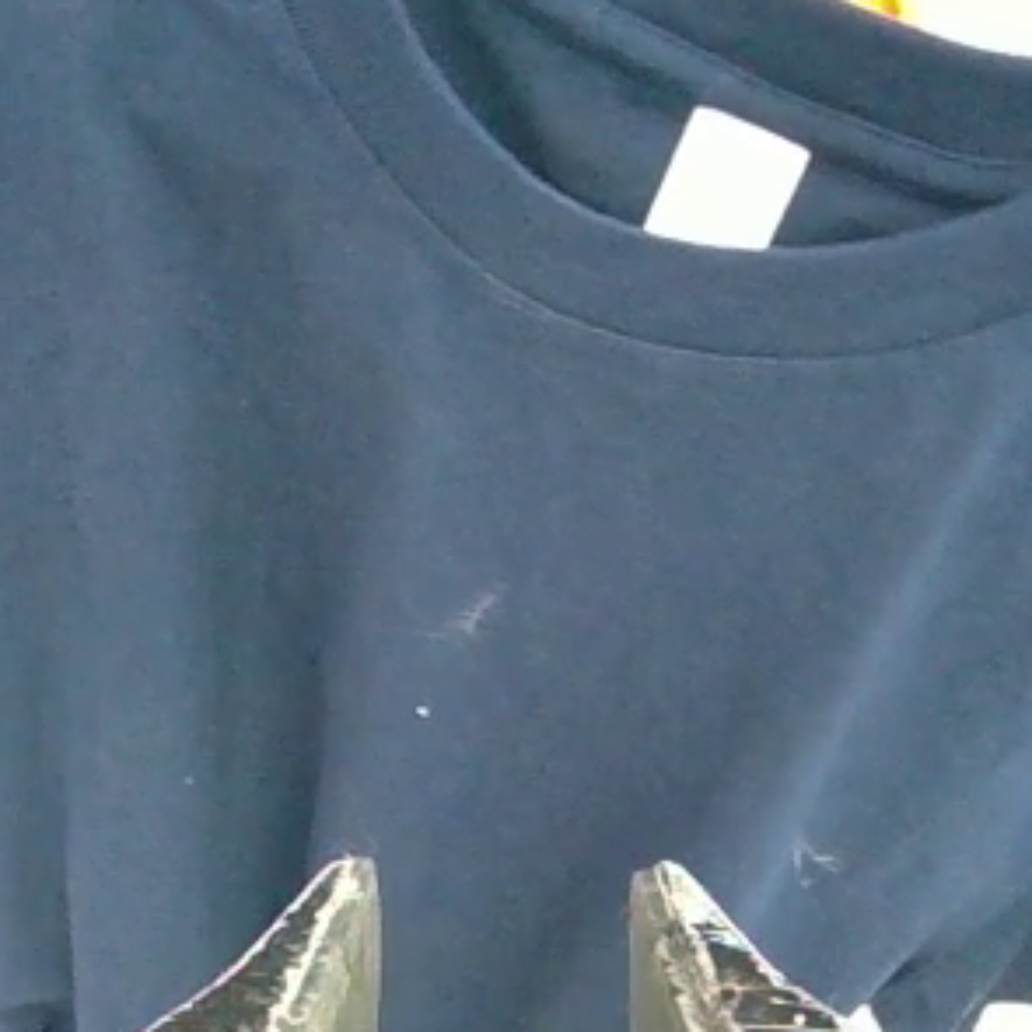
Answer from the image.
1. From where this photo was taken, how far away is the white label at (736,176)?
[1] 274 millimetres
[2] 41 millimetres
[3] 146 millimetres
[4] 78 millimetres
1
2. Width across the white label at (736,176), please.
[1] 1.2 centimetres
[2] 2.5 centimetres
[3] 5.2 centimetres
2
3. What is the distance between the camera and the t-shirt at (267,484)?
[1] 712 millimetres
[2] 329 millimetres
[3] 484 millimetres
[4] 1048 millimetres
2
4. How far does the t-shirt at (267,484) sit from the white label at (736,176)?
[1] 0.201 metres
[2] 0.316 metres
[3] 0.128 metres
3
